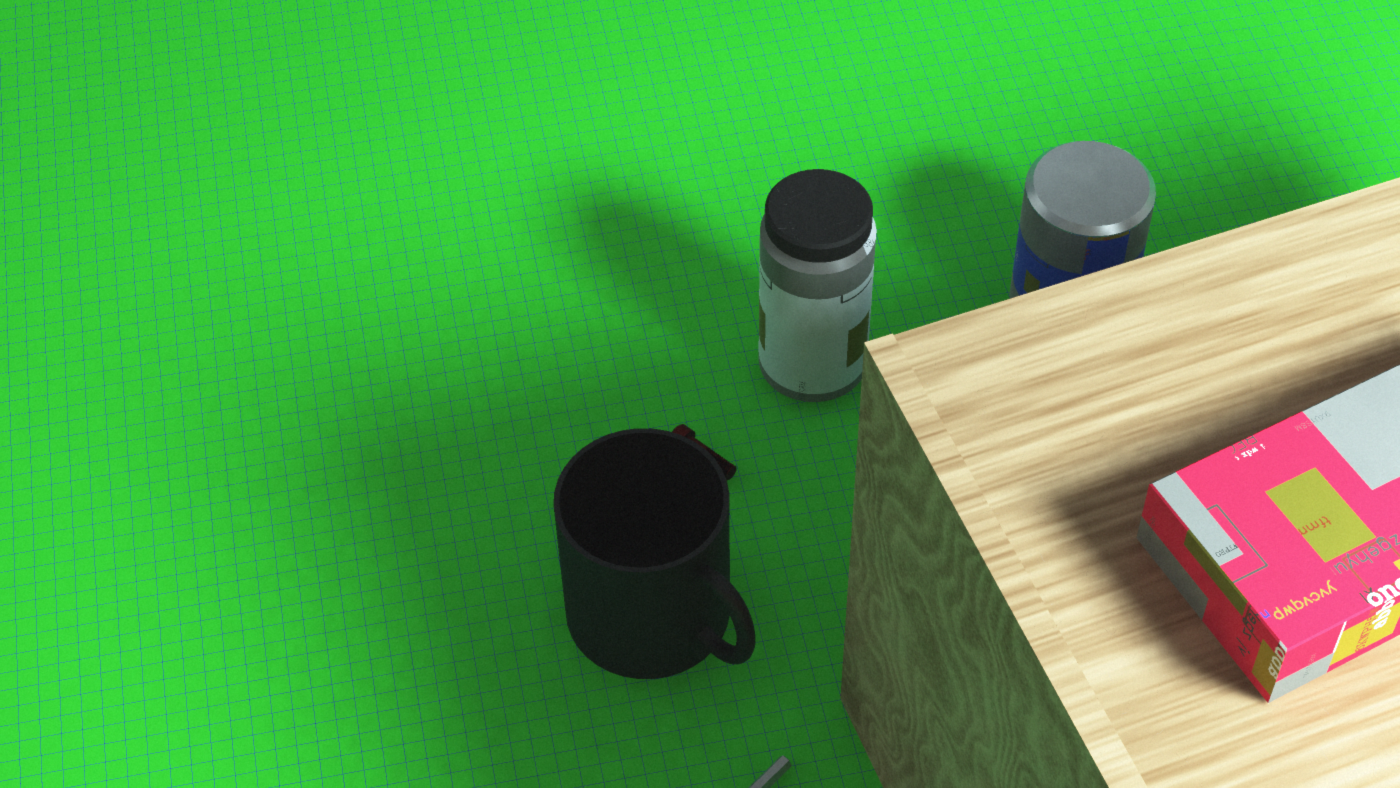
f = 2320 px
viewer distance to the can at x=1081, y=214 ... 4.3 ft
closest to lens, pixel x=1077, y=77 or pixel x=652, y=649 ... pixel x=652, y=649
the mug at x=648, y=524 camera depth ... 4.2 ft
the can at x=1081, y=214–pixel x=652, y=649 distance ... 1.1 ft
